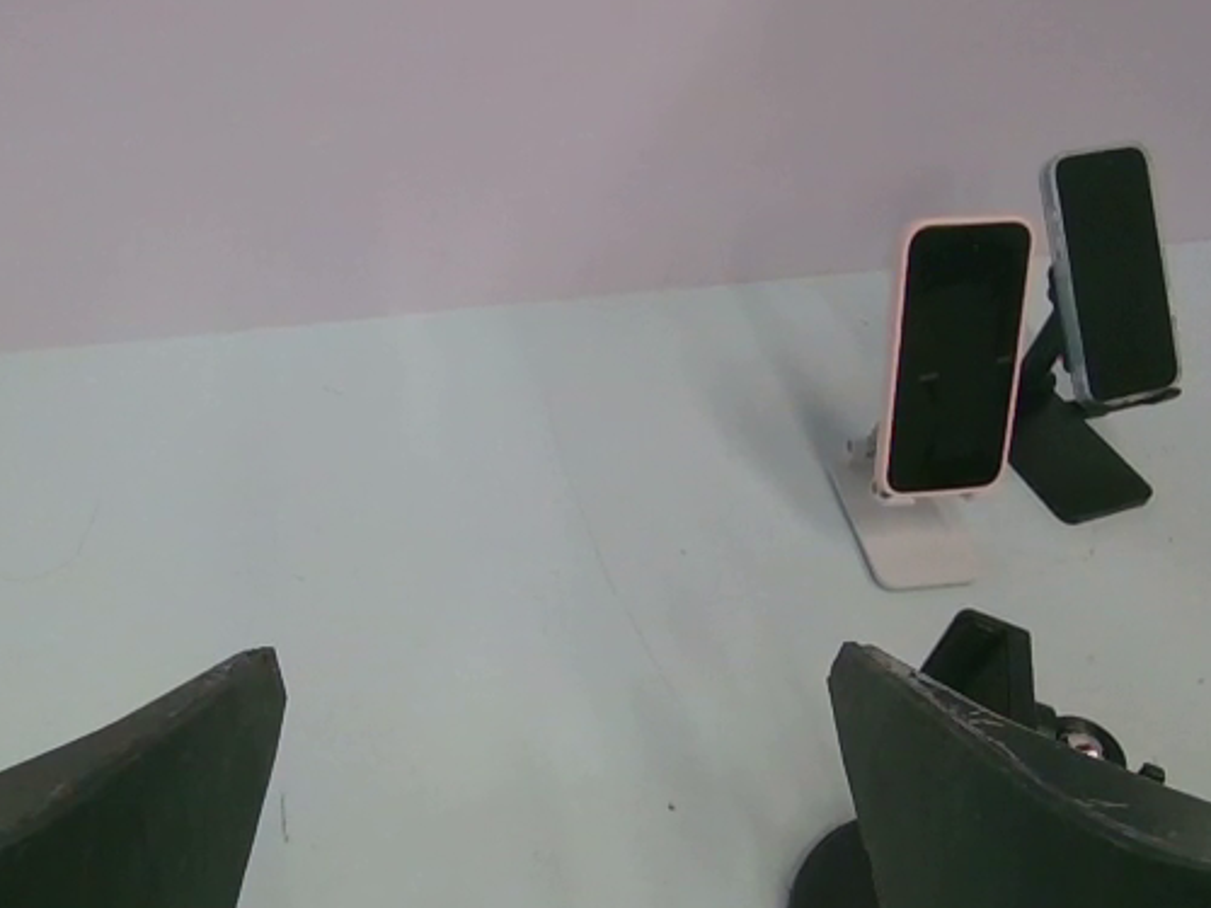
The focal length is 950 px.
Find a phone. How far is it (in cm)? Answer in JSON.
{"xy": [1098, 197], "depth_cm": 54.7}
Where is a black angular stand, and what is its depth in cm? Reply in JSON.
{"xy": [1059, 454], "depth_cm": 62.4}
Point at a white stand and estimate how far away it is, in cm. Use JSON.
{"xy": [914, 543], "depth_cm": 57.0}
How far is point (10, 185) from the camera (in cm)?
57.3
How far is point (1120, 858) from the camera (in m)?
0.073
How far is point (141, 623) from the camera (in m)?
0.520
